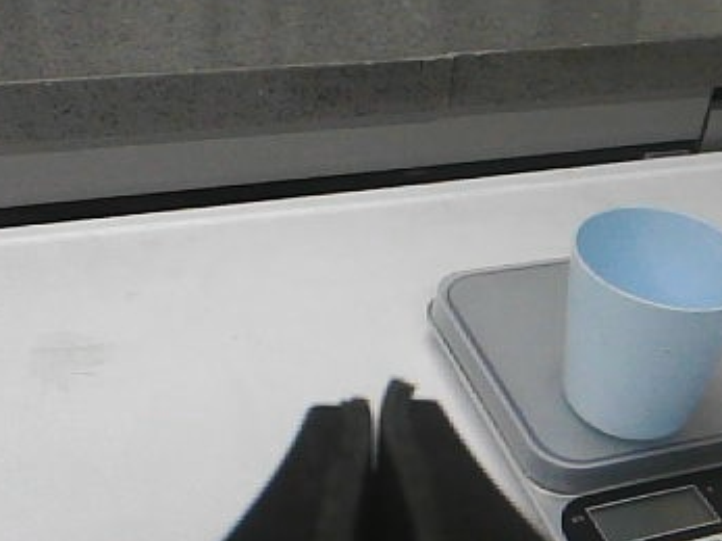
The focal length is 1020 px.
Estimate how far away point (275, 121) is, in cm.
63.7
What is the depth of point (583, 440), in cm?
45.2
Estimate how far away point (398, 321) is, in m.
0.575
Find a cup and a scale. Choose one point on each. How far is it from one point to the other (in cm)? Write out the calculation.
Cup: pixel (658, 279), depth ≈ 46.4 cm
Scale: pixel (718, 512), depth ≈ 44.3 cm
Offset across the image ≈ 10.1 cm
Depth offset = 46.4 − 44.3 = 2.1 cm
Total distance = √(offset across the image² + depth offset²) = √(10.1² + 2.1²) = 10.3 cm
